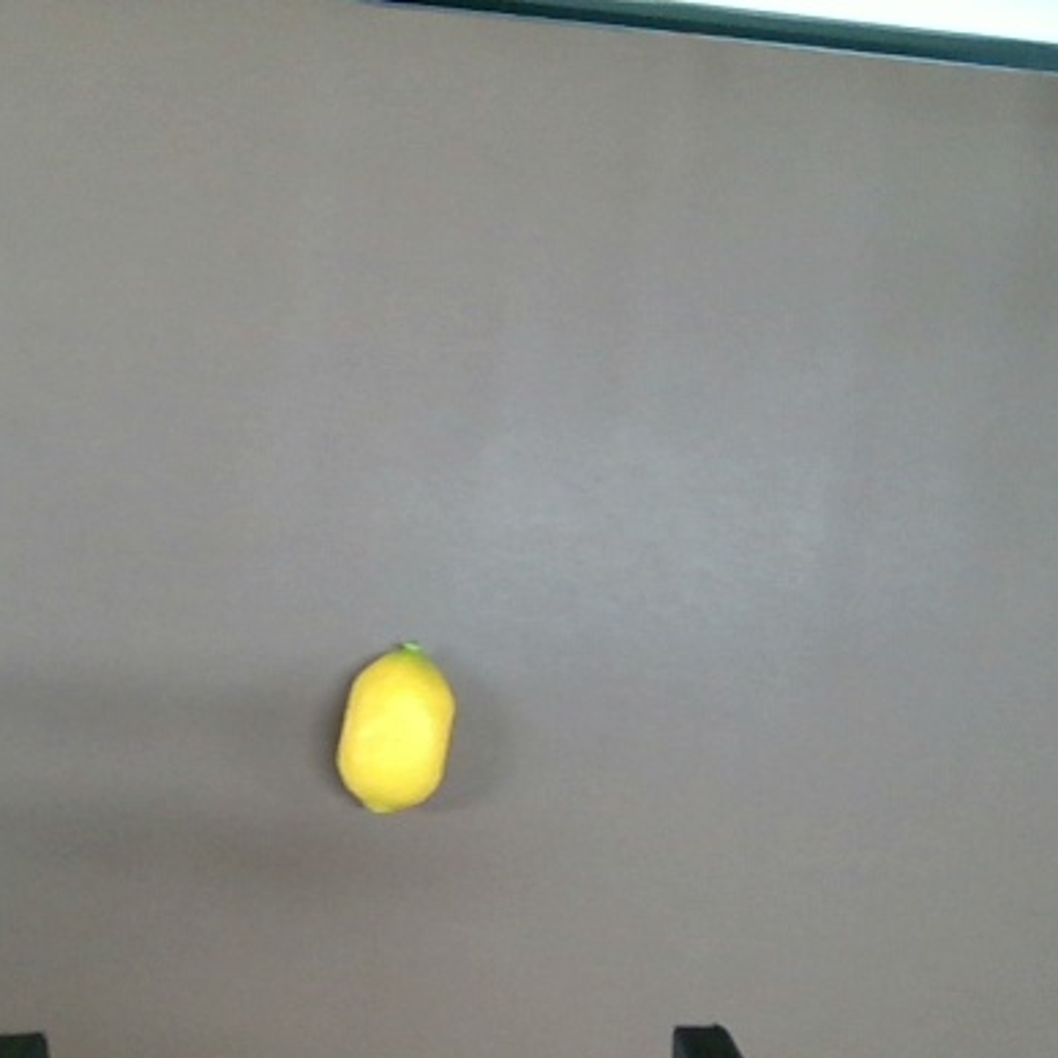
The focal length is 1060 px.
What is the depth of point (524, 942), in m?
0.61
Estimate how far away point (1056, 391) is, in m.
0.59
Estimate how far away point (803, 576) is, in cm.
59.8
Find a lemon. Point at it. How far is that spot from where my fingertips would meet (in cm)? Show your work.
Where the fingertips would meet: pixel (365, 1043), depth: about 16.4 cm
Lemon: pixel (394, 743), depth: about 55.2 cm
Forward = object depth - fingertip depth = 55.2 - 16.4 = 38.8 cm
Right of the fingertips: about -1.0 cm
Down from the fingertips: about -1.6 cm
Distance = sqrt(forward^2 + right^2 + down^2) = sqrt(38.8^2 + (-1.0)^2 + (-1.6)^2) = 38.8 cm
